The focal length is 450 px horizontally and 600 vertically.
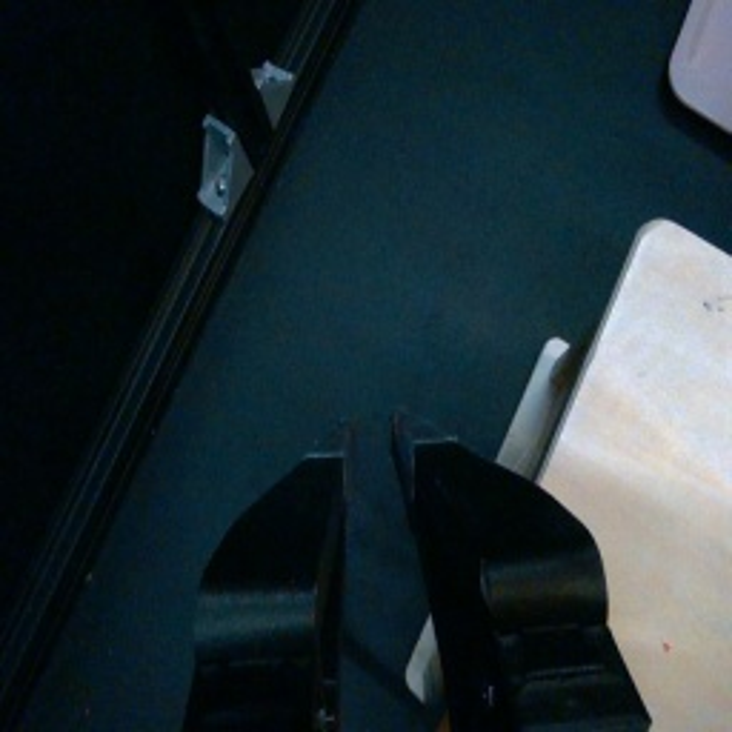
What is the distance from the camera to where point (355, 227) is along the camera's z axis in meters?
0.245

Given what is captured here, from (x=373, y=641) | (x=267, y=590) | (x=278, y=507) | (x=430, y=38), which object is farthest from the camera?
(x=430, y=38)

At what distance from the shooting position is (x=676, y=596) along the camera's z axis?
0.109 meters

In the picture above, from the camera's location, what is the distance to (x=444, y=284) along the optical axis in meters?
0.235

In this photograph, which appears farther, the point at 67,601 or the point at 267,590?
the point at 67,601

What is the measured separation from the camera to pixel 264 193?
0.833 ft

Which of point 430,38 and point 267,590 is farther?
point 430,38

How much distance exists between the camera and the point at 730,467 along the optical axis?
111 mm

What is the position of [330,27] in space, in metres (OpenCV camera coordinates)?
(-0.021, -0.148, 0.258)

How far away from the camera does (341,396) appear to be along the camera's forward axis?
23.2 cm

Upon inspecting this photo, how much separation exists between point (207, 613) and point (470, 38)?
26.5 cm

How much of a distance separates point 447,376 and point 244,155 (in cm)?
13.8

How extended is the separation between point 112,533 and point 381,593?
0.473 ft

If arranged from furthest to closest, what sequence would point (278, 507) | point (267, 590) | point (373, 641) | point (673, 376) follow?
point (373, 641), point (673, 376), point (278, 507), point (267, 590)

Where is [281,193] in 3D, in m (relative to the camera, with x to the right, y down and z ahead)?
(-0.048, -0.074, 0.253)

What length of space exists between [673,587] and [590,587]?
0.057 meters

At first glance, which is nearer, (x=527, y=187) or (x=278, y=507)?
(x=278, y=507)

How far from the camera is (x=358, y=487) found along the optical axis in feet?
0.735

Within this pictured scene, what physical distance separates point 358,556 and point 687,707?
13.9 centimetres

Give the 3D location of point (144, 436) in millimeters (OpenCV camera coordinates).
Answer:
(-119, 28, 238)

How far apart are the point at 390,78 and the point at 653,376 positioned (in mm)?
198

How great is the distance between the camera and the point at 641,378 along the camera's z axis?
11.6 cm

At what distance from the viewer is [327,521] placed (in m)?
0.087
